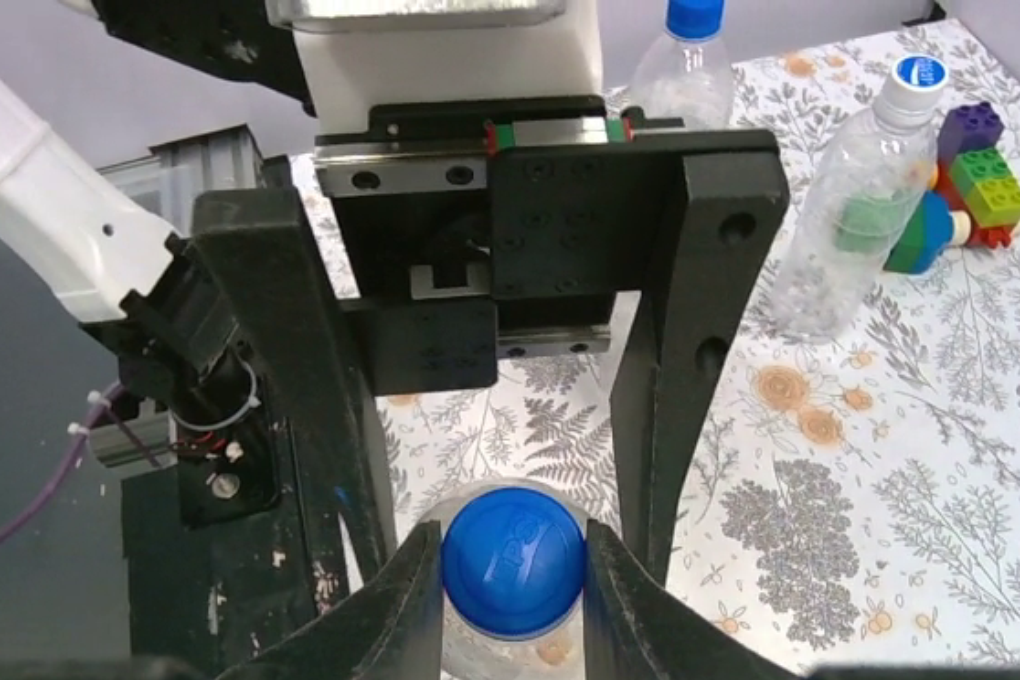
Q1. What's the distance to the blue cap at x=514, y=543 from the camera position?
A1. Approximately 0.140 m

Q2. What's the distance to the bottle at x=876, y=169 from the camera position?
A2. Approximately 0.418 m

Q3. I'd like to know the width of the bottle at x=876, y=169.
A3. Approximately 0.064 m

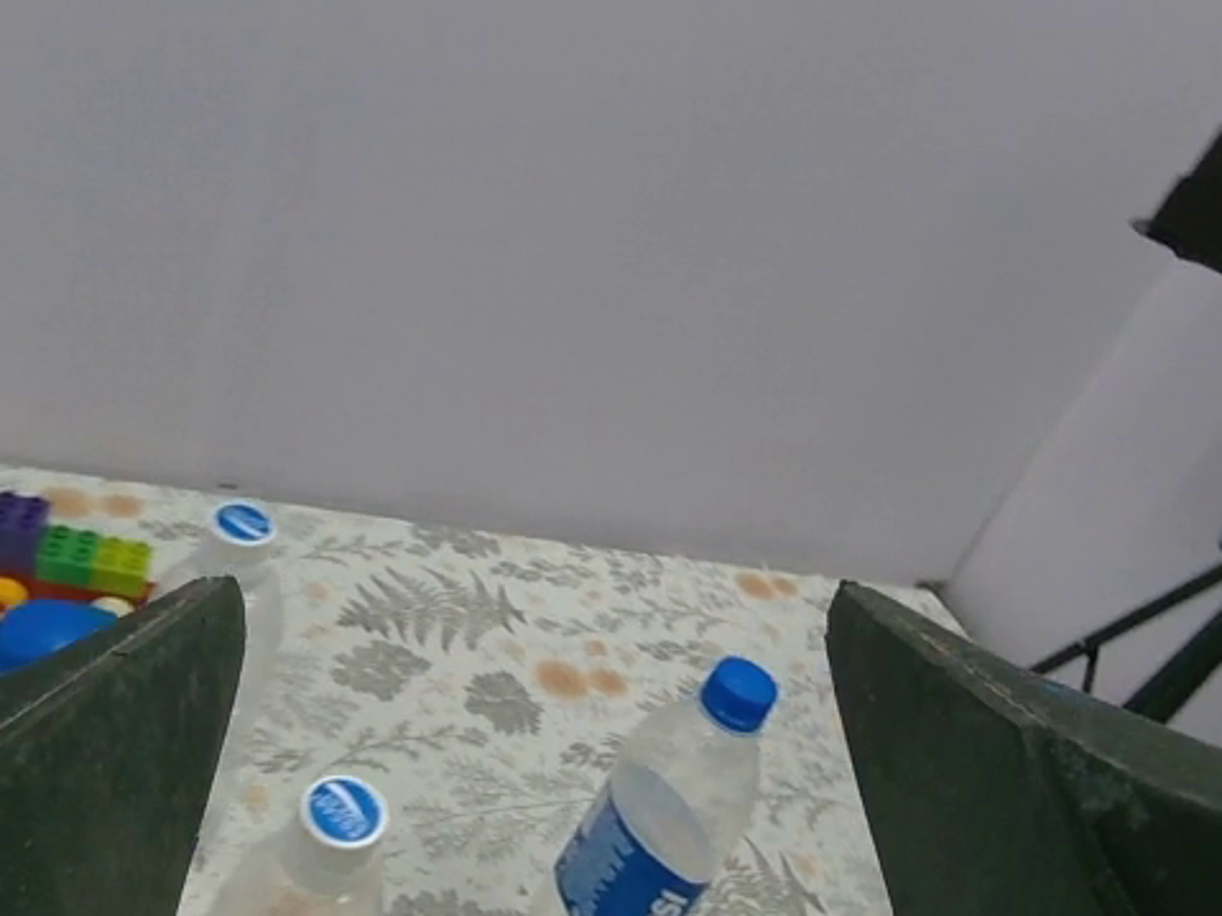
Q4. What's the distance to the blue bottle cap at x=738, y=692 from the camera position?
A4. Approximately 0.419 m

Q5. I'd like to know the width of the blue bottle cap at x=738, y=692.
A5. Approximately 0.029 m

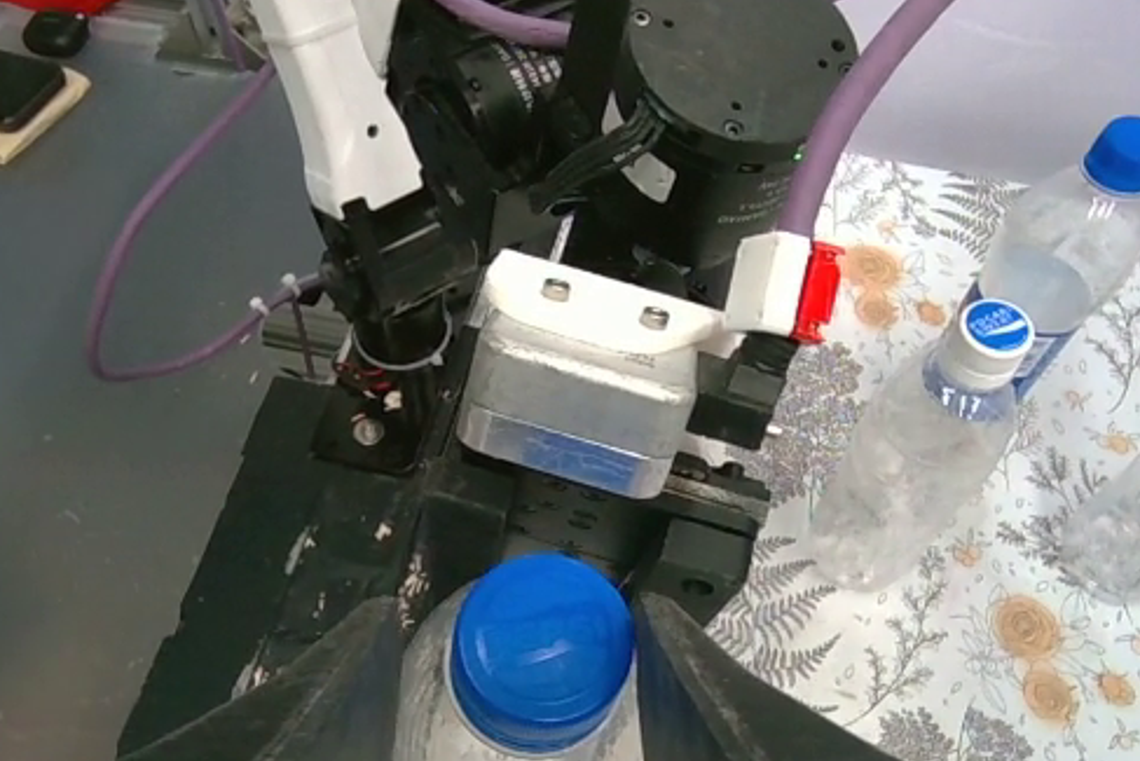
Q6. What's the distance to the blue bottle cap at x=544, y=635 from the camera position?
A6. Approximately 0.147 m

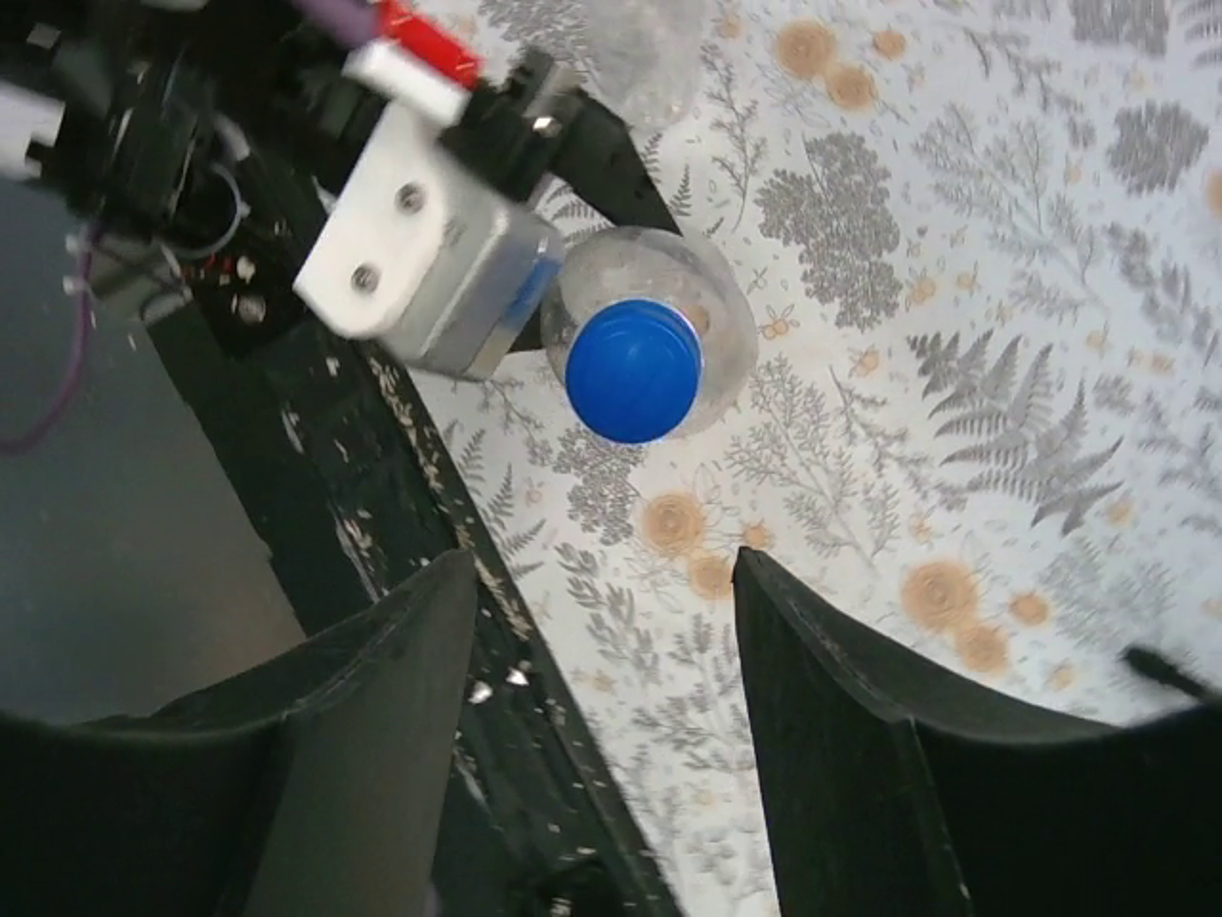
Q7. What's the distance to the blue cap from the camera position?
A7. Approximately 0.160 m

